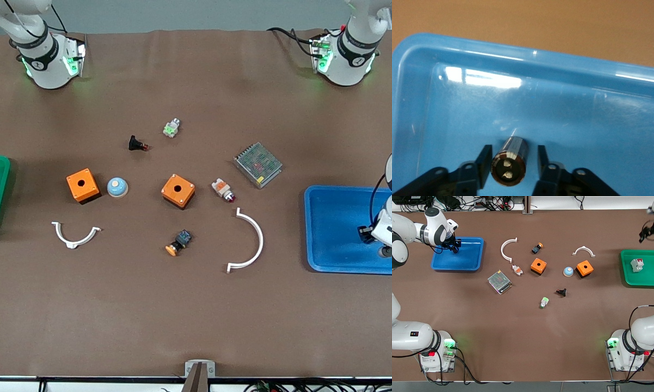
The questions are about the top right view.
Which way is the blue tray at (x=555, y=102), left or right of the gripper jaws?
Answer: right
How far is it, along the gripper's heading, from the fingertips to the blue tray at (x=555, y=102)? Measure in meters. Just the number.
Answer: 0.014
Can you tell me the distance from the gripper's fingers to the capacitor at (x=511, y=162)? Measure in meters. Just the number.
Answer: 0.039
